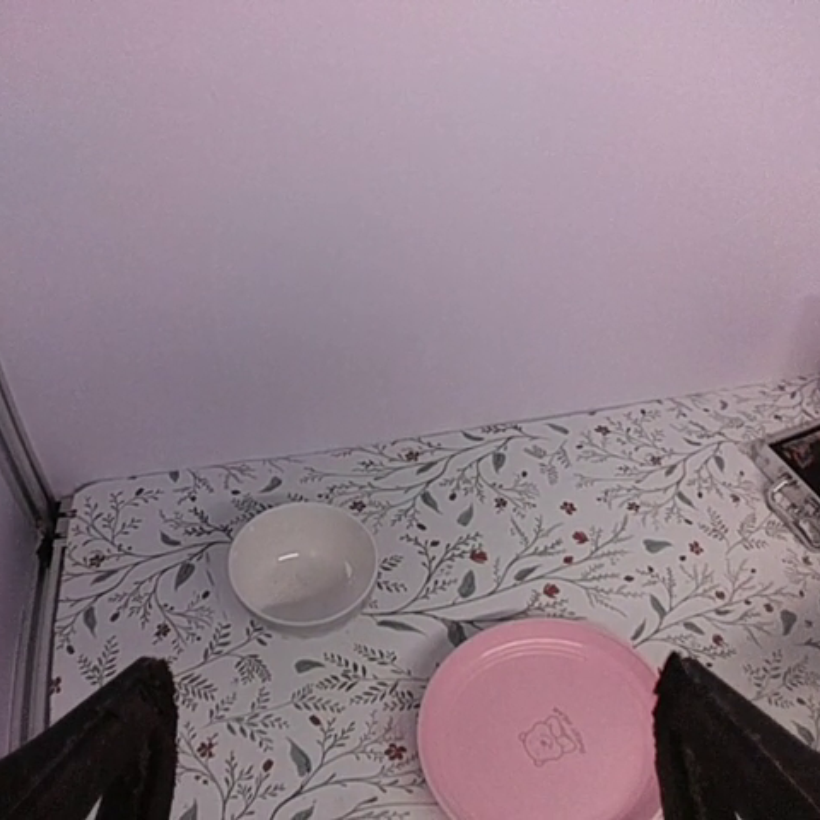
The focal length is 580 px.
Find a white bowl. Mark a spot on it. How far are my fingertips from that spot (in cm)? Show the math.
Where the fingertips would meet: pixel (415, 697), depth: about 9.4 cm
White bowl: pixel (303, 559), depth: about 46.8 cm
Forward = object depth - fingertip depth = 46.8 - 9.4 = 37.4 cm
Right of the fingertips: about -9.2 cm
Down from the fingertips: about 7.9 cm
Total distance = sqrt(forward^2 + right^2 + down^2) = sqrt(37.4^2 + (-9.2)^2 + 7.9^2) = 39.3 cm
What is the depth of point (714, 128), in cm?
50.6
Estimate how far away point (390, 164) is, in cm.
45.2
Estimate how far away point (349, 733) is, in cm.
37.7
